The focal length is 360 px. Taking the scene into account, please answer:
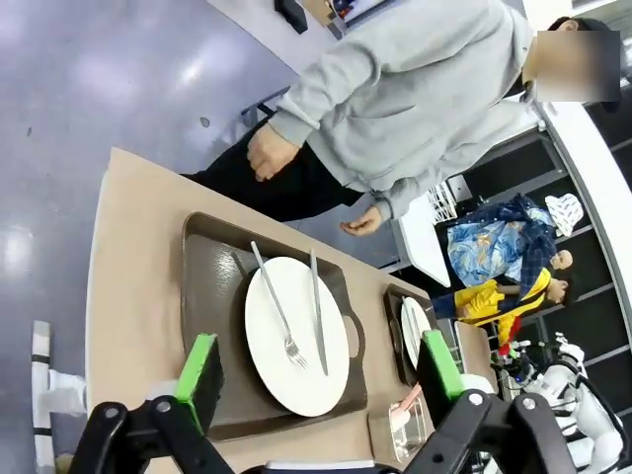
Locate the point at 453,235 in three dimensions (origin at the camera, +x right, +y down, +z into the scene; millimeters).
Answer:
(852, -43, 2099)

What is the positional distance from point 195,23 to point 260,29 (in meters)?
0.836

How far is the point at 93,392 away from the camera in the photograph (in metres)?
0.276

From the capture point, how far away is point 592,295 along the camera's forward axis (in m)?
3.069

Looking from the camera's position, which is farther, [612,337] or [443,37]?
[612,337]

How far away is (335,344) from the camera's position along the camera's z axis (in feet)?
2.046

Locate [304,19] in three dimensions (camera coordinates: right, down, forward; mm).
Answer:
(-115, -2395, 3335)

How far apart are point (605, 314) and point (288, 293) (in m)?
4.027

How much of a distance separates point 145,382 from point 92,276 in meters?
0.125

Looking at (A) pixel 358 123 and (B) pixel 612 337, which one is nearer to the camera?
(A) pixel 358 123

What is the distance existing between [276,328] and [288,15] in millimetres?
3632

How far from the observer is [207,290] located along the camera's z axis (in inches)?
17.83

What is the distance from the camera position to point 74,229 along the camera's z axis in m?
1.094

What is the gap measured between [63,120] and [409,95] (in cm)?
132.2

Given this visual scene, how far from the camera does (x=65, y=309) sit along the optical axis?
0.973 metres

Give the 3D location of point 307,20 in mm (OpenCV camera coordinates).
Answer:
(-95, -2730, 3824)

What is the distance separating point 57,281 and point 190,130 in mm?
1107

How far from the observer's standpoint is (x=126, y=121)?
4.722 feet

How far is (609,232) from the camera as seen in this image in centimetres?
300.4

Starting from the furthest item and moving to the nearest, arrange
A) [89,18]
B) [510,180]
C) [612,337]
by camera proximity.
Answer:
[510,180], [612,337], [89,18]

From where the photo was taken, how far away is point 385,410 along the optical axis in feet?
2.078

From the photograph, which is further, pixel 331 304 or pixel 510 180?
pixel 510 180

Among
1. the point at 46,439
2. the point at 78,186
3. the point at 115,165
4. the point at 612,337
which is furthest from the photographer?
the point at 612,337
